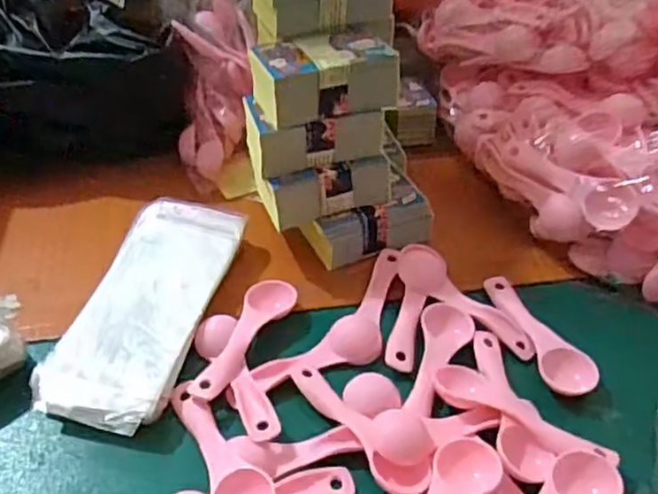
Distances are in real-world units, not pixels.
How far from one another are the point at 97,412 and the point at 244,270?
0.163 metres

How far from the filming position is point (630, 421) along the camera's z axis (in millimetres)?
442

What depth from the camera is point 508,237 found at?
570 mm

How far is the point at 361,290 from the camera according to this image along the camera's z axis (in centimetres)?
52.0

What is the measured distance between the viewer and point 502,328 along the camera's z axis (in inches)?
19.09

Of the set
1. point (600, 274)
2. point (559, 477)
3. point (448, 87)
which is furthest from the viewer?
point (448, 87)

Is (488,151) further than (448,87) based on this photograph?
No

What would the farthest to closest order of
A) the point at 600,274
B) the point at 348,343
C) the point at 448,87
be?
the point at 448,87
the point at 600,274
the point at 348,343

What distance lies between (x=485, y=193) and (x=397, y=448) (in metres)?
0.280

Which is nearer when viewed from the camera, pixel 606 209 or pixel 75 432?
pixel 75 432

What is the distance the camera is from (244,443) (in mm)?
408

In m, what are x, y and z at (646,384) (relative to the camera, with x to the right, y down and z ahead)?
(0.209, 0.090, 0.462)

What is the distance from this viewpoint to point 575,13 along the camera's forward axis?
0.569m

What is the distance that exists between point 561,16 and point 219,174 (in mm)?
316

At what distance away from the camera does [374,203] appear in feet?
1.725

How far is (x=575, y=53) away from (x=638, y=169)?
0.442 feet

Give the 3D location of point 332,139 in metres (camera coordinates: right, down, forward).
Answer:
(0.003, -0.077, 0.491)

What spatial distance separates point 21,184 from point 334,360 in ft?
1.112

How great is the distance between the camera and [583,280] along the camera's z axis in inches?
21.05

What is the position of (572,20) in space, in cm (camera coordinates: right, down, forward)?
(19.9, -18.5, 57.2)

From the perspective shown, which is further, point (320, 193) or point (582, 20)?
point (582, 20)

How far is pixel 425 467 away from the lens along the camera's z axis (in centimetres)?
39.6

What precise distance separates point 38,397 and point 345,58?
0.297m
